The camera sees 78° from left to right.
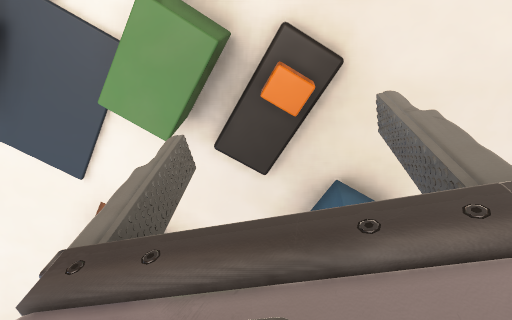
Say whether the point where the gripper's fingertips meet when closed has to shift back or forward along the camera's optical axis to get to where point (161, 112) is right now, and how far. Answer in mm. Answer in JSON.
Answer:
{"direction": "forward", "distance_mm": 55}

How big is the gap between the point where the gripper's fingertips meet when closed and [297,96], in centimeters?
8.0

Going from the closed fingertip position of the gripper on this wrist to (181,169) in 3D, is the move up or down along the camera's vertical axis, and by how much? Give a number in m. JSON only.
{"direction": "down", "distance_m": 0.021}

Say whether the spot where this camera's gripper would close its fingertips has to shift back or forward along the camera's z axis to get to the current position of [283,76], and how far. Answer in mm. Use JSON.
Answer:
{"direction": "forward", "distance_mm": 62}

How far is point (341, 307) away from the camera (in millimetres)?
51

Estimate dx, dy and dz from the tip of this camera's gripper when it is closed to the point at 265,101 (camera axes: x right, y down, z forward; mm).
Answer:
(-5, -36, 91)

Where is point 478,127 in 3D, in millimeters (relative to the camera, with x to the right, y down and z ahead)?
(203, -30, 287)

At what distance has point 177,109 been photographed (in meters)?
0.24

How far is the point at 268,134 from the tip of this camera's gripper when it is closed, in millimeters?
105

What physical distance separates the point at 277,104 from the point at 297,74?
0.093ft

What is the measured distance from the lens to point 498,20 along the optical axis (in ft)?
0.81

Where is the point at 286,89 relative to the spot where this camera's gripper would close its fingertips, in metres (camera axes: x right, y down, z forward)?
(0.011, -0.041, 0.067)

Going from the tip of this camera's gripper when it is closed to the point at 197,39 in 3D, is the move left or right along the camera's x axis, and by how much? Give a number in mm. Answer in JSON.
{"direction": "left", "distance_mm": 53}

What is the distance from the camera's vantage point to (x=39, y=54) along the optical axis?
281mm

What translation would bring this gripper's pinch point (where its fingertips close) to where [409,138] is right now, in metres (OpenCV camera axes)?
(0.047, 0.007, -0.060)

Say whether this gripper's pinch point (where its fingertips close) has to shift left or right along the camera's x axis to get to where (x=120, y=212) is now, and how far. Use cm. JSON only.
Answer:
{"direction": "left", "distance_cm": 6.6}

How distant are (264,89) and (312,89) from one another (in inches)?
1.50

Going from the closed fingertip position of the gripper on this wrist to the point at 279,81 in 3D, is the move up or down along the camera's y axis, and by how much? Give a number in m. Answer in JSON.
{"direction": "up", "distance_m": 0.047}

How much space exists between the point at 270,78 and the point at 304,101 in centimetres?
3.3

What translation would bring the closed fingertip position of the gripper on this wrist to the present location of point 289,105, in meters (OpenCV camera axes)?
(0.014, -0.029, 0.073)
